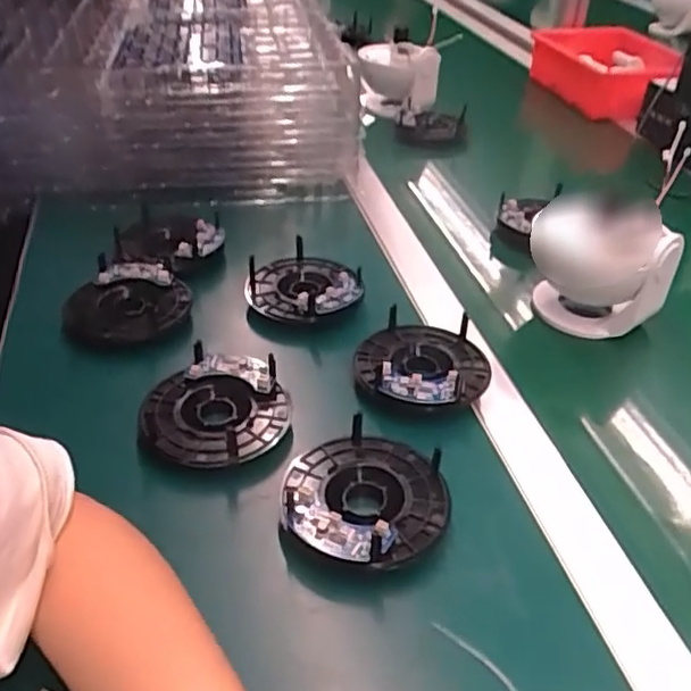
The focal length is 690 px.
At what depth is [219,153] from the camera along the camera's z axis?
2.416 ft

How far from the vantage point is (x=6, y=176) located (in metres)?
0.728

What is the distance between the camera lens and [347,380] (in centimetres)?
57.6

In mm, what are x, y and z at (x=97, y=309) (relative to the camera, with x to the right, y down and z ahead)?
(-209, -30, 583)

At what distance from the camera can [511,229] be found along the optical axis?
72.4 centimetres

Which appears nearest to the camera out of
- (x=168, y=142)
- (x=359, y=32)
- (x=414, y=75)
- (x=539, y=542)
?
(x=539, y=542)

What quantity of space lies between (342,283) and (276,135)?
0.232 m

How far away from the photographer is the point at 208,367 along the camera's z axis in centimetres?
50.6

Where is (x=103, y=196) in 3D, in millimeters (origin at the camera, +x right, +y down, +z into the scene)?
(-260, -161, 748)

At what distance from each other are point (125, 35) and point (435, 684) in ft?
2.590

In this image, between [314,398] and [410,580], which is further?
[314,398]

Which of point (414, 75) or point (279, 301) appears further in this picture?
point (414, 75)

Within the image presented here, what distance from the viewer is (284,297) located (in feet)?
1.953

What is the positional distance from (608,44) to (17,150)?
1.021 meters

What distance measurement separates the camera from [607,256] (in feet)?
1.852

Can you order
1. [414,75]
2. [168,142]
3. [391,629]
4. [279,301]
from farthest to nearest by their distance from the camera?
[414,75] → [168,142] → [279,301] → [391,629]

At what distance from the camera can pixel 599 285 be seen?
1.955 feet

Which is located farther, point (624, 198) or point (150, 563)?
point (624, 198)

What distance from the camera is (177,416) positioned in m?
0.476

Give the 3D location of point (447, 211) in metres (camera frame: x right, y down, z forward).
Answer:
(0.134, -0.176, 0.914)

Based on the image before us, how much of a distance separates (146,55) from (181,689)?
0.700m

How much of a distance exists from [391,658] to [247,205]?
54.0cm

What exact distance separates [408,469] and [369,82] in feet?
2.444
